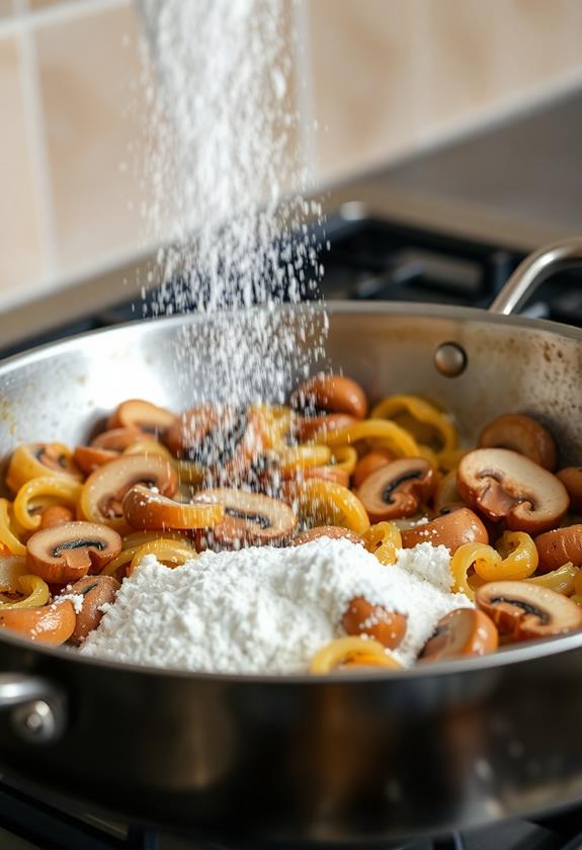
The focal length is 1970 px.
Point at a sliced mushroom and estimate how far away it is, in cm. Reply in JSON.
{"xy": [512, 490], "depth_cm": 82.5}
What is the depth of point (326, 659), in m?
0.673
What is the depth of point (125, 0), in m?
1.073
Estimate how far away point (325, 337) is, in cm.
90.7
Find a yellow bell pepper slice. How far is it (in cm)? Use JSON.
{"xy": [376, 433], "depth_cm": 87.7}
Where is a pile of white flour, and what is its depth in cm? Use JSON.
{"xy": [266, 607], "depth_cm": 69.6}
